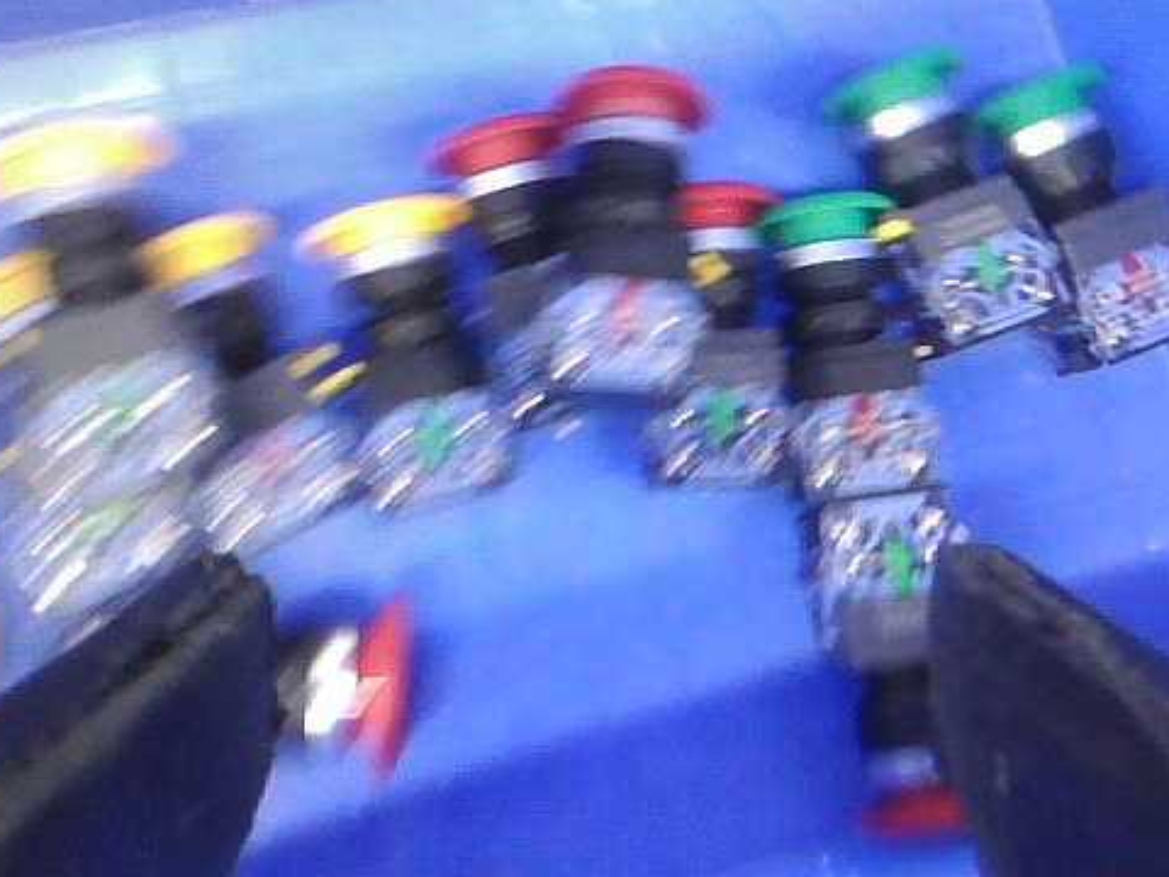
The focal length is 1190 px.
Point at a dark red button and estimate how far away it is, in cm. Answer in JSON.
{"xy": [619, 91], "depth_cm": 27.7}
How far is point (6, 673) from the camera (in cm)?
28.0
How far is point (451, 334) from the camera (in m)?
0.291
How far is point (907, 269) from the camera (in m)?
0.308
